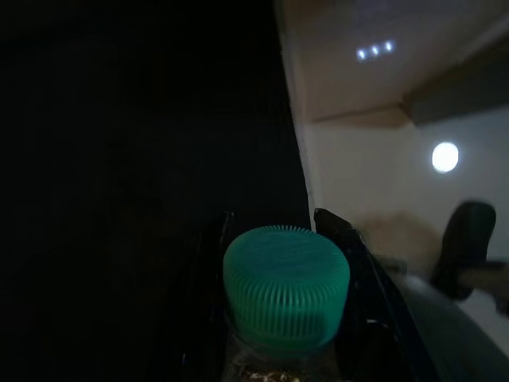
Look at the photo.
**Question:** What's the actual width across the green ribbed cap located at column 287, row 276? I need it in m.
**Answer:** Around 0.025 m.

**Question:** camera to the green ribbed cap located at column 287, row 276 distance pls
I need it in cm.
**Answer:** Around 6.5 cm.

